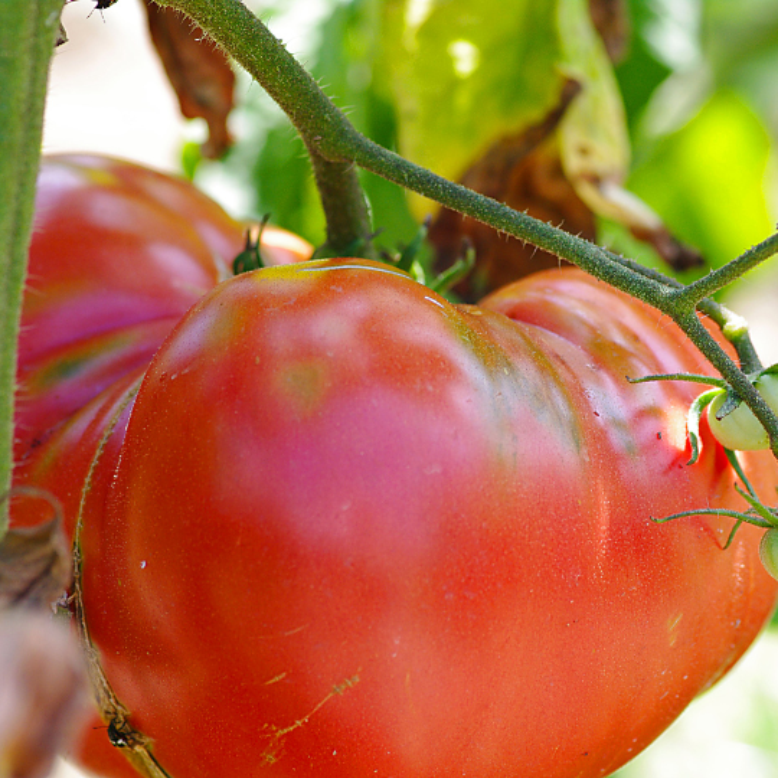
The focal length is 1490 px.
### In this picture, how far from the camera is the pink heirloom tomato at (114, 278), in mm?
230 millimetres

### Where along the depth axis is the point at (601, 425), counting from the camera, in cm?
19.5 centimetres

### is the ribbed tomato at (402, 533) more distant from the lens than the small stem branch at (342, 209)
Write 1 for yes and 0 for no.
0

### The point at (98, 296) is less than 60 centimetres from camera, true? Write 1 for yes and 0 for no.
1

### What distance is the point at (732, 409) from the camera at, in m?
0.191 metres

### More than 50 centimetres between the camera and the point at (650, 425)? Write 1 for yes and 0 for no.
0

